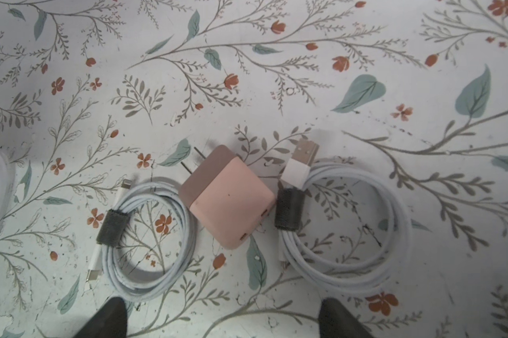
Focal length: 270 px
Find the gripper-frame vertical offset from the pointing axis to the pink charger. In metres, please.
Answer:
up by 0.002
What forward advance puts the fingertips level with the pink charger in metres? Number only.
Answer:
0.071
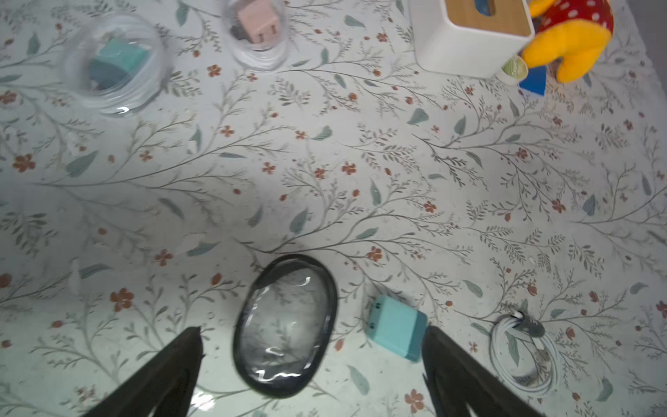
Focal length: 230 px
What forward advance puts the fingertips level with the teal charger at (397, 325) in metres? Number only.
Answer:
0.078
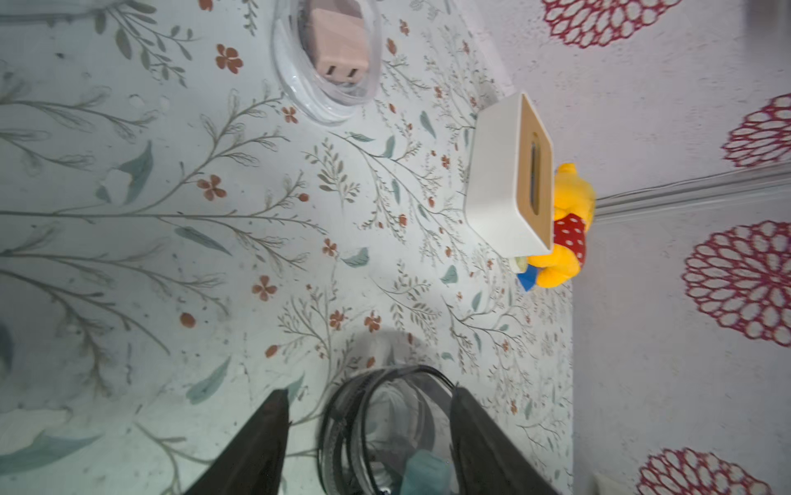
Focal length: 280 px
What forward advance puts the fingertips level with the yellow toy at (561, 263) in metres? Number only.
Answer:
0.310
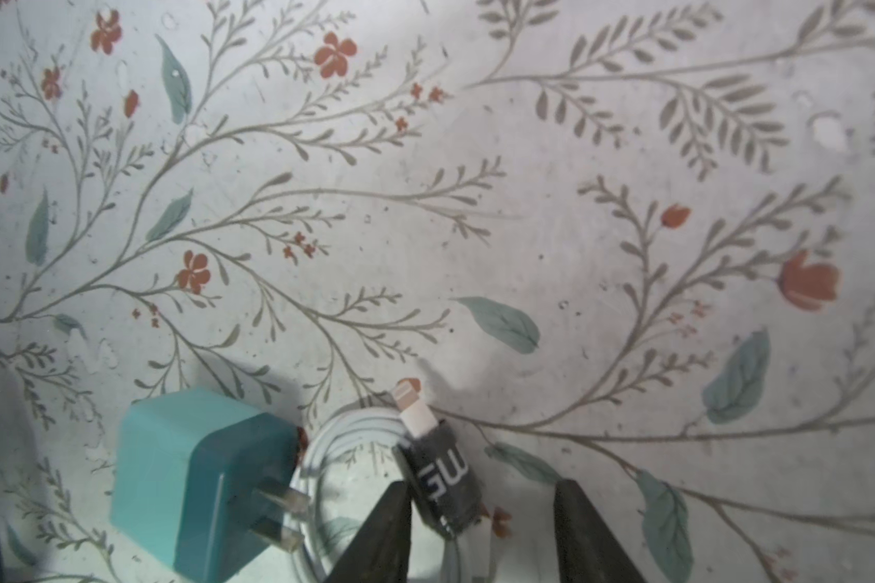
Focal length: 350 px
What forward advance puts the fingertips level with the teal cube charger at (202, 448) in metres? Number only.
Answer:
0.008
